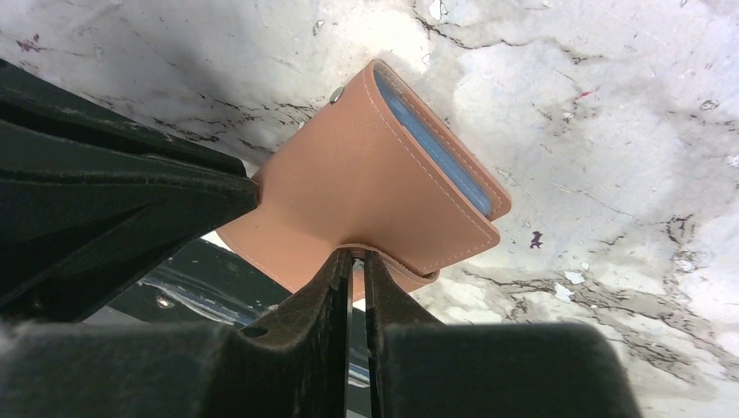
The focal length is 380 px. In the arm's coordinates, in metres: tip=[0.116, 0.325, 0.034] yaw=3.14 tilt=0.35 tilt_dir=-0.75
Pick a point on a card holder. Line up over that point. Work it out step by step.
Card holder: at (376, 185)
Going straight down, the gripper lands at: (372, 224)
Error right in the image ~ 0.007 m
Error up in the image ~ 0.035 m
Image right, in the arm's axes = (cos(yaw), sin(yaw)) = (cos(3.14), sin(3.14)) = (-1.000, 0.002)
Image up, in the arm's axes = (-sin(yaw), cos(yaw)) = (-0.002, -1.000)
Move = error right * image right + error up * image up = 0.007 * (-1.000, 0.002) + 0.035 * (-0.002, -1.000) = (-0.007, -0.035) m
New position = tip + move = (0.116, 0.325) + (-0.007, -0.035) = (0.109, 0.290) m
Distance to move = sqrt((-0.007)**2 + (-0.035)**2) = 0.036 m
Lined up before moving (within 0.02 m)? 0.036 >= 0.02, so no
